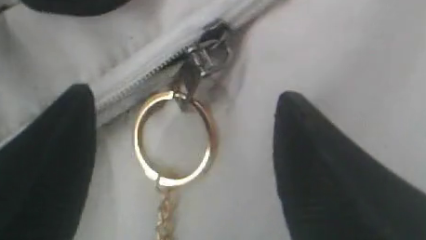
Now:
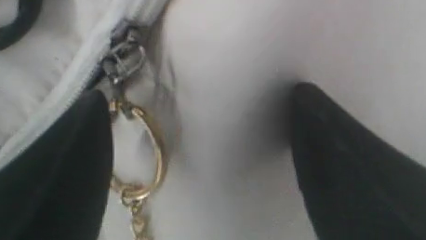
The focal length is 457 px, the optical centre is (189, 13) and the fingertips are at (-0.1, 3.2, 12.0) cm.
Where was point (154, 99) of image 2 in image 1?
[213, 97]
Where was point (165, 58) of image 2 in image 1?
[239, 63]
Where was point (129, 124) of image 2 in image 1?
[183, 114]
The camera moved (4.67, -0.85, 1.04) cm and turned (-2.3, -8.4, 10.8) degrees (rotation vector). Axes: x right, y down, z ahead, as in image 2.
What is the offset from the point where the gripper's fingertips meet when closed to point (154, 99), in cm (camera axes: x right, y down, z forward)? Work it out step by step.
In image 1: (213, 97)
Lens distortion: small
Corrected for the turn = (213, 97) rotated by (2.3, 8.4, -10.8) degrees = (294, 67)
Parallax in x = 294 - 154 = 140 px
Pixels from centre = 294 - 189 = 105 px
Depth = (focal length * move right - pixels from centre * move ahead) / parallax = (457 * 4.67 - 105 * 1.04) / 140 = (2134.19 - 109.2) / 140 = 2024.99 / 140 = 14.5 cm
Right of the camera = (x - centre x) * depth / focal length = (154 - 189) * 14.5 / 457 = -1.1 cm
Down from the camera = (y - centre y) * depth / focal length = (99 - 13) * 14.5 / 457 = 2.7 cm
From the fingertips = (right, down, depth) - fingertips = (-1.1, 2.7, 14.5) - (-0.1, 3.2, 12.0) = (-1.0, -0.5, 2.5) cm
Would closing now pinch that exact spot? no
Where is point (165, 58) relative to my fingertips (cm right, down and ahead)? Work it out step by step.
In image 1: (239, 63)
Lens distortion: small
Corrected for the turn = (239, 63) rotated by (2.3, 8.4, -10.8) degrees = (315, 29)
Parallax in x = 315 - 165 = 150 px
Pixels from centre = 315 - 189 = 126 px
Depth = (focal length * move right - pixels from centre * move ahead) / parallax = (457 * 4.67 - 126 * 1.04) / 150 = (2134.19 - 131.04) / 150 = 2003.15 / 150 = 13.4 cm
Right of the camera = (x - centre x) * depth / focal length = (165 - 189) * 13.4 / 457 = -0.7 cm
Down from the camera = (y - centre y) * depth / focal length = (58 - 13) * 13.4 / 457 = 1.3 cm
From the fingertips = (right, down, depth) - fingertips = (-0.7, 1.3, 13.4) - (-0.1, 3.2, 12.0) = (-0.6, -1.9, 1.4) cm
Would closing now pinch that exact spot? no
